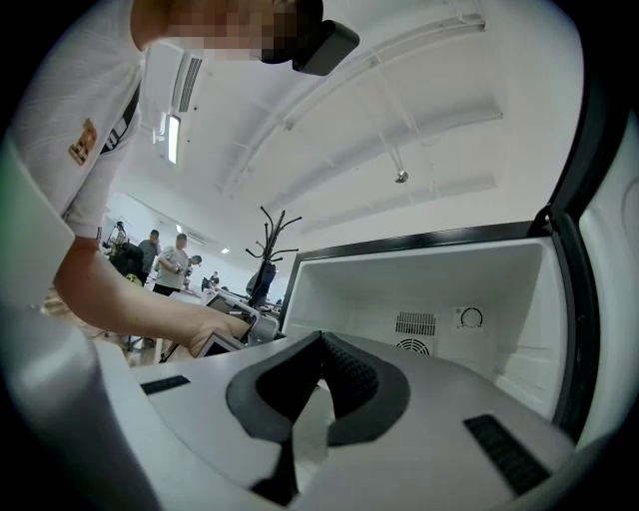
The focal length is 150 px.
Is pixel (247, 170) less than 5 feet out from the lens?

Nope

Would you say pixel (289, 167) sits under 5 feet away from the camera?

Nope

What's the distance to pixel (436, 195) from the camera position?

9.9 feet

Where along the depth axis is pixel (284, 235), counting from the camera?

18.4 feet

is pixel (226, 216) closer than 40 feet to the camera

Yep

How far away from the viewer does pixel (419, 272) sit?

0.8 feet

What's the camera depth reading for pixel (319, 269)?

1.3 feet

